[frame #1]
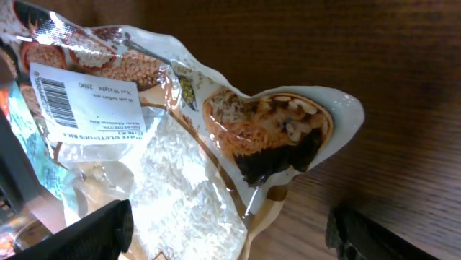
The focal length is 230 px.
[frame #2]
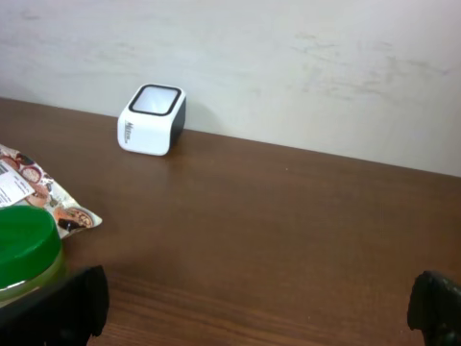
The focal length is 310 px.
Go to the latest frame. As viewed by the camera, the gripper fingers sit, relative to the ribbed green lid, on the right.
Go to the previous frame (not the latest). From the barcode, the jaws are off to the right as seen in the photo.
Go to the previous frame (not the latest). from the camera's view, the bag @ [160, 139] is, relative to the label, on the right.
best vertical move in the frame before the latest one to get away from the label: down
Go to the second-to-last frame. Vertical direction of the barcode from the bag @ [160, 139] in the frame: up
